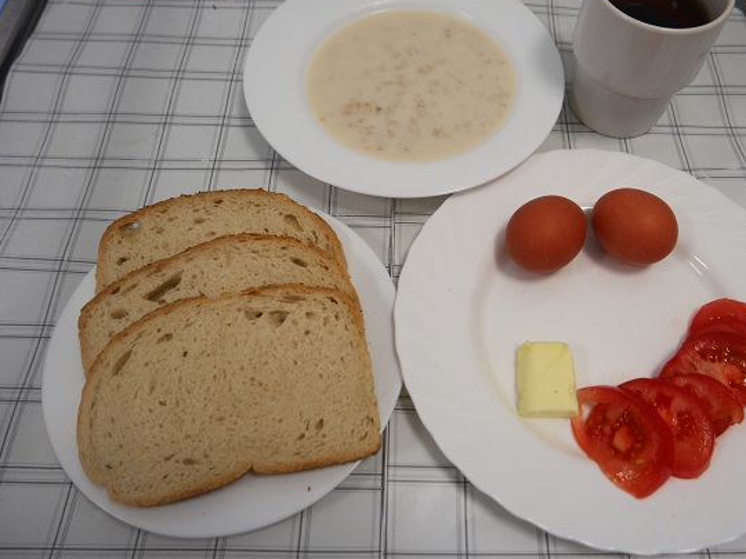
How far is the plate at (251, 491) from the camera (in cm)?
34.1
